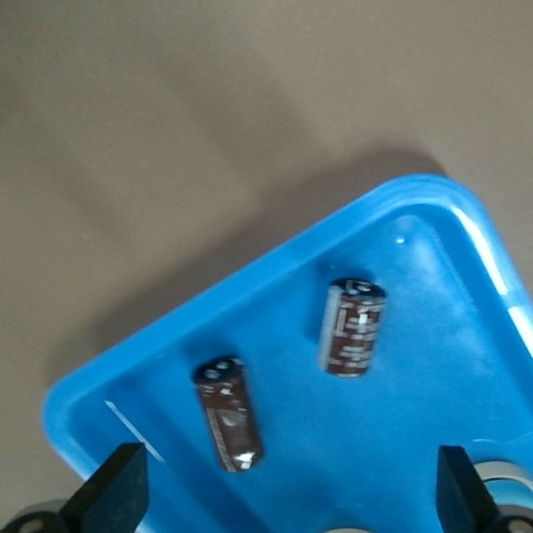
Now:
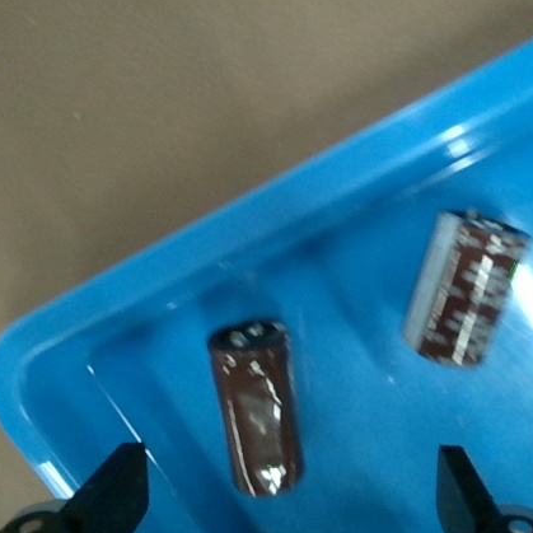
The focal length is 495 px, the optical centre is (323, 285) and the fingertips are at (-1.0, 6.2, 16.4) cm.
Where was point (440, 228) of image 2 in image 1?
[330, 295]
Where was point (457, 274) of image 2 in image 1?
[344, 324]
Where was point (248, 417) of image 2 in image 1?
[224, 423]
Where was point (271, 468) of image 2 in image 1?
[244, 453]
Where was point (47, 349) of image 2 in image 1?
[81, 397]
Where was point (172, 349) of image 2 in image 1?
[165, 382]
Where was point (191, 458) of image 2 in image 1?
[187, 454]
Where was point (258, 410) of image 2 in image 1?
[230, 418]
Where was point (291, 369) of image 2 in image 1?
[249, 388]
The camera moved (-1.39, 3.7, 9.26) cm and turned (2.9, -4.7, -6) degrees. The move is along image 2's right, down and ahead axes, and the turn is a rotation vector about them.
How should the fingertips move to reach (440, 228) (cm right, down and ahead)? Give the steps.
Match in image 1: (330, 295)
Lens distortion: small
With the camera's turn undone = (330, 295) rotated by (-2.9, 4.7, 6) degrees = (368, 323)
Parallax in y = 323 - 228 = 95 px
Pixels from centre = 323 - 285 = 38 px
Depth = (focal length * move down - pixels from centre * move ahead) / parallax = (495 * 3.7 - 38 * 9.26) / 95 = (1831.5 - 351.88) / 95 = 1479.62 / 95 = 15.6 cm
Right of the camera = (x - centre x) * depth / focal length = (440 - 323) * 15.6 / 495 = 3.7 cm
Down from the camera = (y - centre y) * depth / focal length = (228 - 285) * 15.6 / 495 = -1.8 cm
From the fingertips = (right, down, depth) - fingertips = (3.7, -1.8, 15.6) - (-1.0, 6.2, 16.4) = (4.7, -8.0, -0.8) cm
Between the fingers? no
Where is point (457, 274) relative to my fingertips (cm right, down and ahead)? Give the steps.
Match in image 1: (344, 324)
Lens distortion: small
With the camera's turn undone = (344, 324) rotated by (-2.9, 4.7, 6) degrees = (379, 354)
Parallax in y = 354 - 274 = 80 px
Pixels from centre = 354 - 285 = 69 px
Depth = (focal length * move down - pixels from centre * move ahead) / parallax = (495 * 3.7 - 69 * 9.26) / 80 = (1831.5 - 638.94) / 80 = 1192.56 / 80 = 14.9 cm
Right of the camera = (x - centre x) * depth / focal length = (457 - 323) * 14.9 / 495 = 4.0 cm
Down from the camera = (y - centre y) * depth / focal length = (274 - 285) * 14.9 / 495 = -0.3 cm
From the fingertips = (right, down, depth) - fingertips = (4.0, -0.3, 14.9) - (-1.0, 6.2, 16.4) = (5.0, -6.5, -1.5) cm
Between the fingers? no
